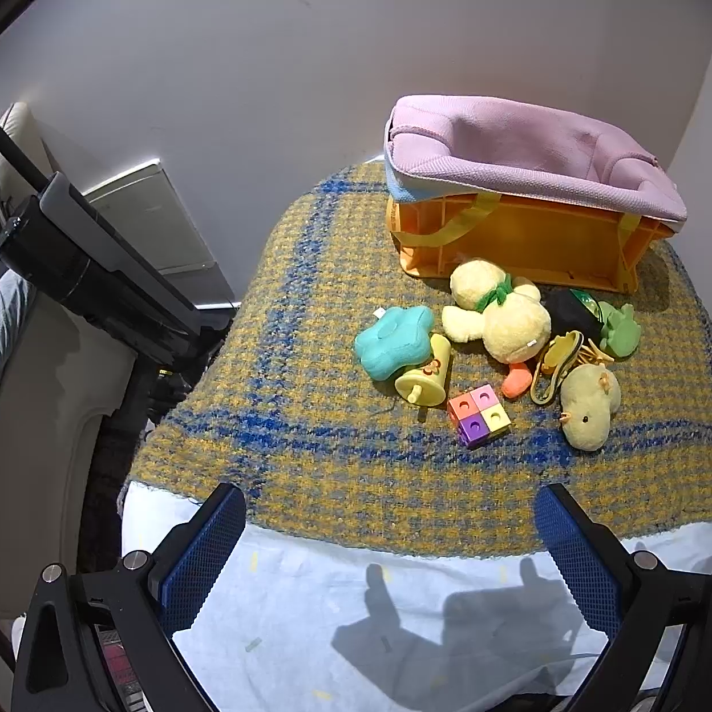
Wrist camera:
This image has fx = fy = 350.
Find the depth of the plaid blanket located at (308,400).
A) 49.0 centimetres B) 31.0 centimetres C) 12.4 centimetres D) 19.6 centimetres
B
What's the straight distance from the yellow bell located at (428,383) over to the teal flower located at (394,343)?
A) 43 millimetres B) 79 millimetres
A
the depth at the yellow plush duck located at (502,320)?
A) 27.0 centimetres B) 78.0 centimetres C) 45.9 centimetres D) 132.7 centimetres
A
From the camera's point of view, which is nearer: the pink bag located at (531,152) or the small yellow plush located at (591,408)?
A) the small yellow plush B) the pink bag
A
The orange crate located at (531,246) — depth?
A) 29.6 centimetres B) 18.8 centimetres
A
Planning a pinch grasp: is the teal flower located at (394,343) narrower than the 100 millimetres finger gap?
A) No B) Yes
B
